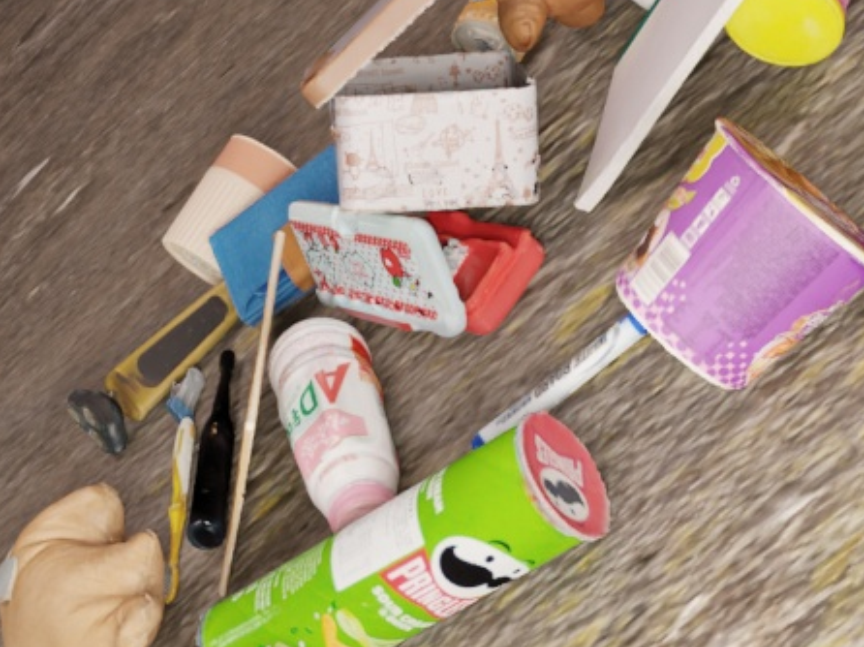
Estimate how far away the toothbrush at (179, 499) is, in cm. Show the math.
Opposite edges: (187, 417), (167, 602)
True size parallel to the image plane: about 13.1 cm
Size in the image = sqrt((187 - 167)^2 + (602 - 417)^2) = 186 px
Focal length: about 1780 px
Depth = focal length * true size / size in the image = 1780 * 13.1 / 186 = 125.4 cm
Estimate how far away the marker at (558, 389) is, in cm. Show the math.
Opposite edges: (479, 447), (638, 323)
True size parallel to the image plane: about 11.3 cm
Size in the image = sqrt((638 - 479)^2 + (447 - 323)^2) = 202 px
Depth = focal length * true size / size in the image = 1780 * 11.3 / 202 = 99.6 cm
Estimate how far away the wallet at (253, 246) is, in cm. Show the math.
Opposite edges: (333, 146), (242, 321)
True size parallel to the image plane: about 14.9 cm
Size in the image = sqrt((333 - 242)^2 + (321 - 146)^2) = 197 px
Depth = focal length * true size / size in the image = 1780 * 14.9 / 197 = 134.6 cm
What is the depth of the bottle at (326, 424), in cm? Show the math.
Opposite edges: (300, 320), (368, 511)
True size parallel to the image plane: about 12.5 cm
Size in the image = sqrt((368 - 300)^2 + (511 - 320)^2) = 203 px
Depth = focal length * true size / size in the image = 1780 * 12.5 / 203 = 109.6 cm
